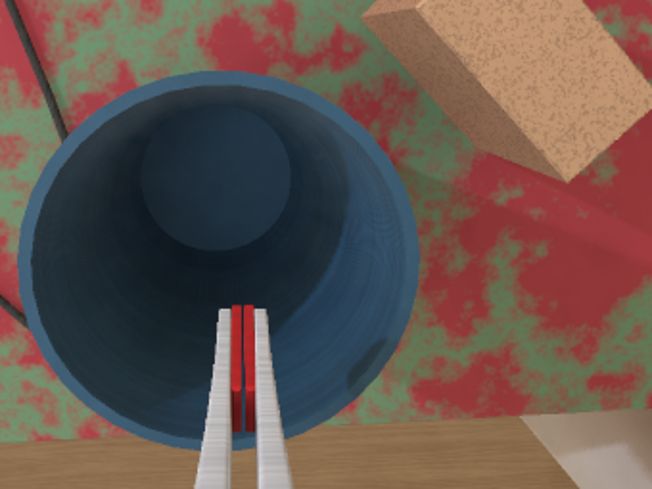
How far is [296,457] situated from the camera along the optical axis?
1.38 m

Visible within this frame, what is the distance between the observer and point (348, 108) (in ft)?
0.79

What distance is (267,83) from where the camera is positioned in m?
0.13

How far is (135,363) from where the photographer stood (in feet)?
0.55

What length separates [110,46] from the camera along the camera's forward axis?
217 millimetres

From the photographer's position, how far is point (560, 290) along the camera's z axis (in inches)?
11.09

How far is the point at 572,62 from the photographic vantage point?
18.3 cm
